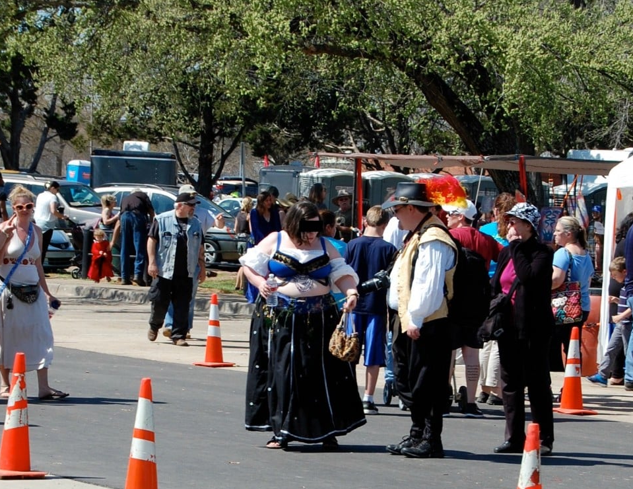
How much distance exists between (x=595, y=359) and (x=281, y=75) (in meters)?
12.0

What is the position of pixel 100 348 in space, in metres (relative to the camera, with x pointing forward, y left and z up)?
(14.40, 2.61, -1.25)

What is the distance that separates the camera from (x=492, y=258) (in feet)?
33.7

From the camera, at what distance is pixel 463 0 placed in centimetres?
1886

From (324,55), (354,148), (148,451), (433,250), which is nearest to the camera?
(148,451)

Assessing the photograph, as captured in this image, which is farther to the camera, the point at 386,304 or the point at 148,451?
the point at 386,304

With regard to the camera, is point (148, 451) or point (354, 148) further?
point (354, 148)

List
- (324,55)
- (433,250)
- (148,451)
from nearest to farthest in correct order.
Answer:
(148,451) → (433,250) → (324,55)

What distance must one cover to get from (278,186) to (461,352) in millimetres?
25297

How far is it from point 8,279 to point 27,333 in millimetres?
477

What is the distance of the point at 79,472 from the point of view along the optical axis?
726 cm

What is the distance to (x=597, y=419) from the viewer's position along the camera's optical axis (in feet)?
34.1

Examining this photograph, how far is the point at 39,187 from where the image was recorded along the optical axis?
97.4 feet

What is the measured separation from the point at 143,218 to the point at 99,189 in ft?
27.3

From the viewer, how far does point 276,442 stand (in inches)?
322

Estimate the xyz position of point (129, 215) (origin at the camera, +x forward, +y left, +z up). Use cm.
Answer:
(2159, 339, 53)

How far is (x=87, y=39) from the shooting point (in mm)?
20606

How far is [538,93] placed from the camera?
1874 centimetres

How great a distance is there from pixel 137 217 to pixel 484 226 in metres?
10.4

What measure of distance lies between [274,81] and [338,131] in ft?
74.0

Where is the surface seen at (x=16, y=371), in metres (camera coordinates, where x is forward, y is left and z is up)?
(7.08, 1.78, -0.75)

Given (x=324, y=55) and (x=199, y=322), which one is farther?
(x=324, y=55)

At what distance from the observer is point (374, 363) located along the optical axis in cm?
1033
